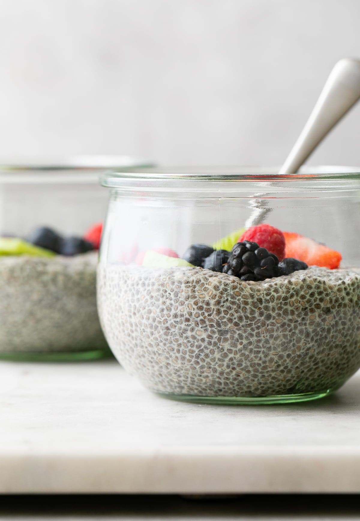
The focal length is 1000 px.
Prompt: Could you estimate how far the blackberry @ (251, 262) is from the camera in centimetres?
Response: 36.0

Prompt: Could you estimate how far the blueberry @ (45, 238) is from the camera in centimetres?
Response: 47.5

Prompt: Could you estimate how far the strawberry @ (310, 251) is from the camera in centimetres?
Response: 36.8

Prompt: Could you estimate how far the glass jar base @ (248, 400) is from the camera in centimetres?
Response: 38.0

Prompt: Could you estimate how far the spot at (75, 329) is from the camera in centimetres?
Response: 45.9

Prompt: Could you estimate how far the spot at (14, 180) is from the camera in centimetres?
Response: 47.7

